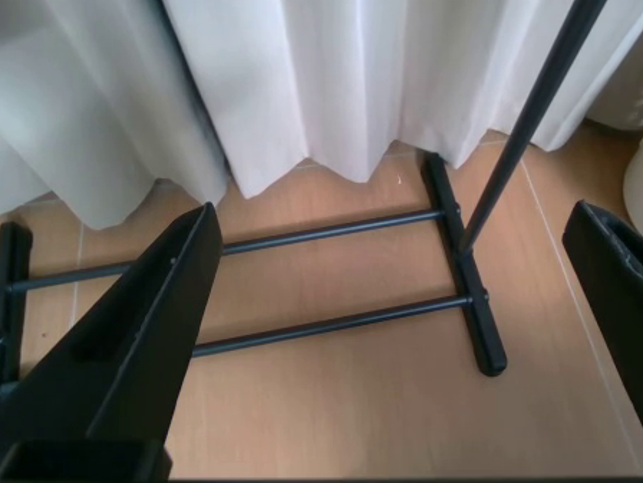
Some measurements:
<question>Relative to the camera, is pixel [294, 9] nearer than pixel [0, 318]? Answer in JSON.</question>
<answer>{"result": true}</answer>
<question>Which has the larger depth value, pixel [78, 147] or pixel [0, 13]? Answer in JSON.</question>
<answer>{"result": "pixel [78, 147]"}</answer>
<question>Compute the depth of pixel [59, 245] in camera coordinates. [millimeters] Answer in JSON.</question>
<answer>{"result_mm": 866}</answer>
